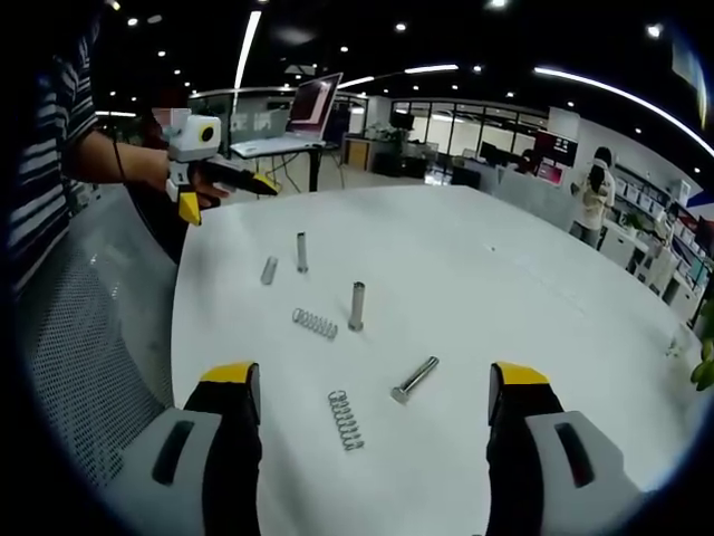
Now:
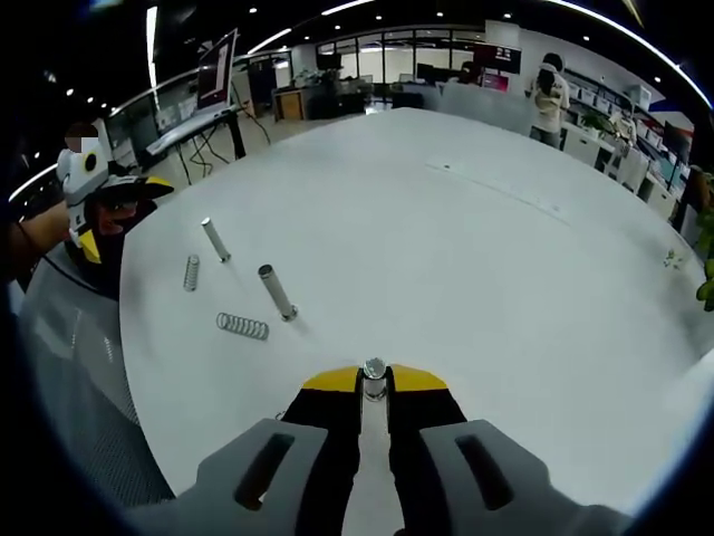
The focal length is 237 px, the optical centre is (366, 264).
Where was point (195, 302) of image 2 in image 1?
[268, 294]
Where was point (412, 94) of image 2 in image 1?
[471, 171]
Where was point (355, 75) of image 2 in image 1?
[422, 140]
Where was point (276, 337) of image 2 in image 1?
[340, 340]
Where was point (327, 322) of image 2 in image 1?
[386, 339]
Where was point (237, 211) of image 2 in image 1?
[314, 236]
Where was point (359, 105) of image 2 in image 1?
[421, 171]
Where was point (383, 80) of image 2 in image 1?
[447, 151]
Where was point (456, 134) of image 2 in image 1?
[506, 221]
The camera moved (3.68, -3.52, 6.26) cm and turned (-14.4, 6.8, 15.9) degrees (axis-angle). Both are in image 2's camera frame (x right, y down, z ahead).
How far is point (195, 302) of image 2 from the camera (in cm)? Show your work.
Match in image 1: (268, 294)
Lens distortion: too large to triangulate
Depth by eye ≈ 21.2 cm
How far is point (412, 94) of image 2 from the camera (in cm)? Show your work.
Match in image 1: (471, 171)
Lens distortion: too large to triangulate
Depth by eye ≈ 349.5 cm
